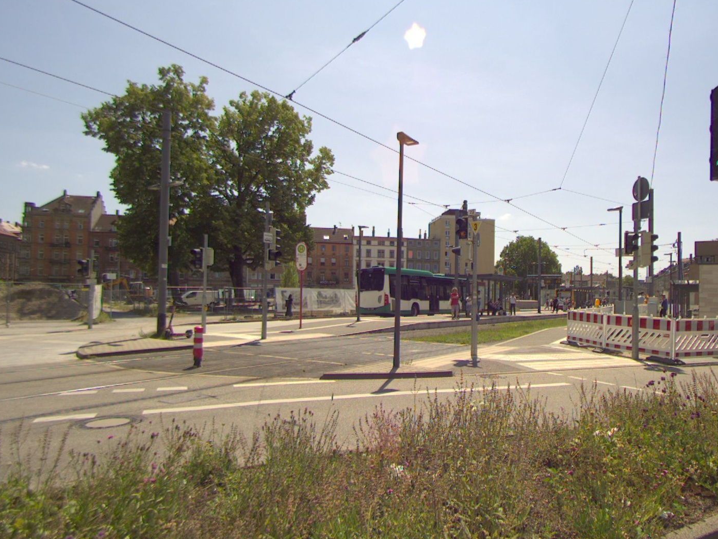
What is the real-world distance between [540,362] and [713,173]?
7385 mm

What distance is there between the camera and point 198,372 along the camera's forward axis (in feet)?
32.4

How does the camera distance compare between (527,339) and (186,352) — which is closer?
(186,352)

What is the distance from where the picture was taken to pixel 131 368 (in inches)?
400

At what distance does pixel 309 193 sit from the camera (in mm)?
51798

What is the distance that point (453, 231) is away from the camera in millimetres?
13099

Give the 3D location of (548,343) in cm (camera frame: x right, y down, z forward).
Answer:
(581, 216, 1501)

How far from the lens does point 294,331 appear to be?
19097 mm

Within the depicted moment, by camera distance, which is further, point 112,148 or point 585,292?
point 585,292

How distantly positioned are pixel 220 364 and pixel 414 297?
2388 centimetres

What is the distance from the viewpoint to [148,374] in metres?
9.62

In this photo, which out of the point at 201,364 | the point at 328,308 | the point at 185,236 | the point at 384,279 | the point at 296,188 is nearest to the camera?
the point at 201,364

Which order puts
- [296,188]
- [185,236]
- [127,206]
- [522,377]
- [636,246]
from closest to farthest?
[522,377] → [636,246] → [185,236] → [127,206] → [296,188]

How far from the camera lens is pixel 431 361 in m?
11.1

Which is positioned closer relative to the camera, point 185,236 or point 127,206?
point 185,236

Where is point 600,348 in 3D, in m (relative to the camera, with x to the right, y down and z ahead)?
(6.68, 2.11, 13.41)

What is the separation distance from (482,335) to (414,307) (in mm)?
15742

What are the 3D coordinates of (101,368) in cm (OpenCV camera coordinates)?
(-489, 184, 1027)

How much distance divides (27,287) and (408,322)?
26.4m

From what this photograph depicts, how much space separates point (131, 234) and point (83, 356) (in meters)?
35.6

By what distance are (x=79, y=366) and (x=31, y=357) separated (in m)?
2.25

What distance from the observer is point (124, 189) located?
48.5m

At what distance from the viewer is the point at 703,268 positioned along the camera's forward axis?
766 inches
